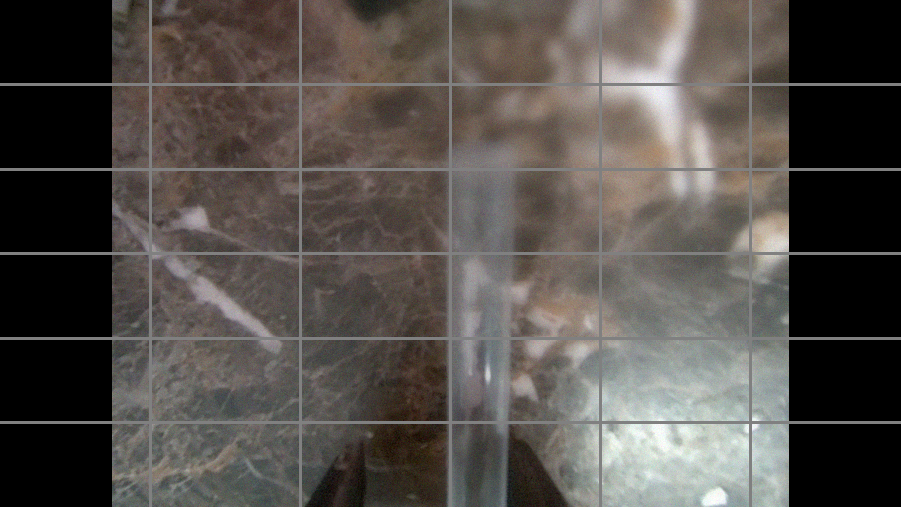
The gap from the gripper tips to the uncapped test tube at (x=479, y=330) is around 3.4 centimeters.
